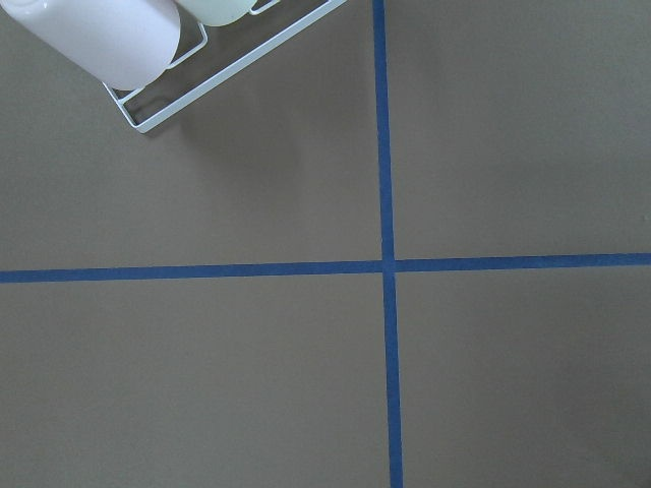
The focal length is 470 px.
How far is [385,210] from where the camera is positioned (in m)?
0.390

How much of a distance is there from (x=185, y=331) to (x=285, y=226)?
12.0cm

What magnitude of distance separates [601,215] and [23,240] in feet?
1.581

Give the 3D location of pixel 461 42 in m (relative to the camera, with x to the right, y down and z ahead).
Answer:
(0.114, -0.173, 0.400)

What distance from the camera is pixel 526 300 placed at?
37.8 centimetres

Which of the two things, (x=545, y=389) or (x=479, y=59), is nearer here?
(x=545, y=389)

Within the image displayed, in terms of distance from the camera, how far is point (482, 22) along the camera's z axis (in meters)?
0.401

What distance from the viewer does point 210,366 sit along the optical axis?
0.386 metres

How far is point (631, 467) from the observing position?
364 mm

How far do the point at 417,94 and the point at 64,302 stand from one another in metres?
0.344

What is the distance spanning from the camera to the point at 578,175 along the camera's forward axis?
38.5cm

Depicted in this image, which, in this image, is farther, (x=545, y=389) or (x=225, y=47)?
(x=225, y=47)

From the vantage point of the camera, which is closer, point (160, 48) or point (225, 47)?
point (160, 48)

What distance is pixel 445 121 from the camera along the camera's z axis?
0.394 metres

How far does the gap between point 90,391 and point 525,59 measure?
0.456 m

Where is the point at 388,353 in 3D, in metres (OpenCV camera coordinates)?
(0.050, 0.086, 0.380)

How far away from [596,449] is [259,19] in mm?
445

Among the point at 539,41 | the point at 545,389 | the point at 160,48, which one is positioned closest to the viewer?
the point at 160,48

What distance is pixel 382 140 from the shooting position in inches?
15.56

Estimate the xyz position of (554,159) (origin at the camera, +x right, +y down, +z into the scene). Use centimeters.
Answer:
(18.7, -7.2, 38.7)

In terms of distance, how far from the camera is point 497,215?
38.5 centimetres

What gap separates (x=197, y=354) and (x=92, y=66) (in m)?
0.225

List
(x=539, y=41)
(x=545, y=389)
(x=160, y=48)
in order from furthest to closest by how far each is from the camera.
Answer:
(x=539, y=41) > (x=545, y=389) > (x=160, y=48)
